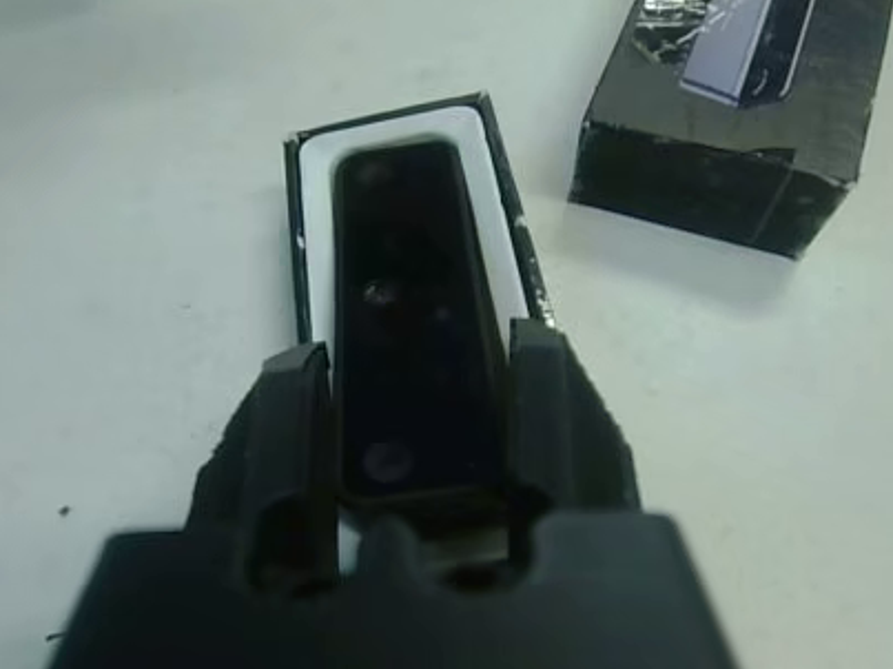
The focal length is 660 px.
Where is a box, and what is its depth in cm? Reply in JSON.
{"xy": [732, 103], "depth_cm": 13.6}
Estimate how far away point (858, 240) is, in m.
0.148
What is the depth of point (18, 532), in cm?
14.2
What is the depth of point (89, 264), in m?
0.170
